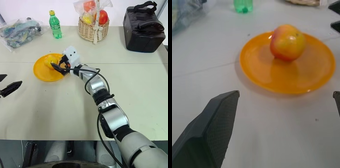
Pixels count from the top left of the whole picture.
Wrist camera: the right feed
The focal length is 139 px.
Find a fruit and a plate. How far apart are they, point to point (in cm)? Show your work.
Fruit: at (287, 41), depth ≈ 26.0 cm
Plate: at (316, 75), depth ≈ 27.4 cm
Gap across the image ≈ 8.5 cm
Depth gap = 27.4 - 26.0 = 1.4 cm
Total distance = √(gap across the image² + depth gap²) = √(8.5² + 1.4²) = 8.6 cm
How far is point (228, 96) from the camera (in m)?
0.083
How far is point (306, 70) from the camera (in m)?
0.284
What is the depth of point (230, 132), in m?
0.082
